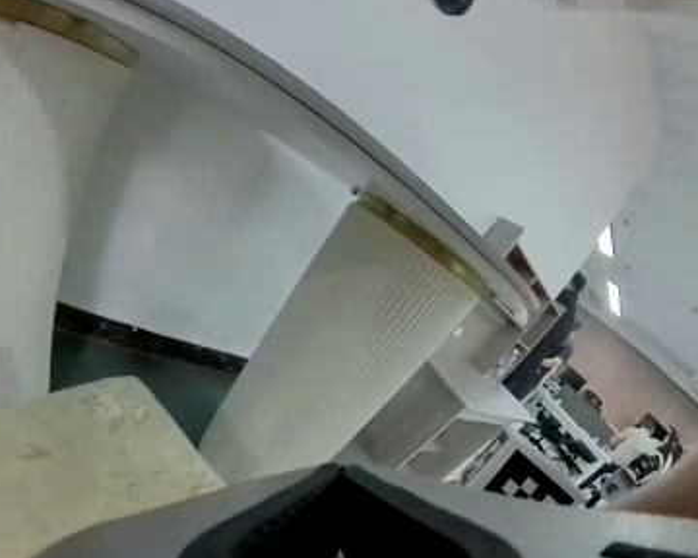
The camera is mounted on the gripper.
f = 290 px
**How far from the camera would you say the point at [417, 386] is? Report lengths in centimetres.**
approx. 107.1 centimetres

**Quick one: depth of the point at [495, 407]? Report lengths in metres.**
approx. 1.122 metres

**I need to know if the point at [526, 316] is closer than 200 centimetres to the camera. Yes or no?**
yes

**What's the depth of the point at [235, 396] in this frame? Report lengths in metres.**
approx. 0.548 metres

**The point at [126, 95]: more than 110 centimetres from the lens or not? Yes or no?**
no

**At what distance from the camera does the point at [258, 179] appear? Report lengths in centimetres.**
approx. 71.9 centimetres

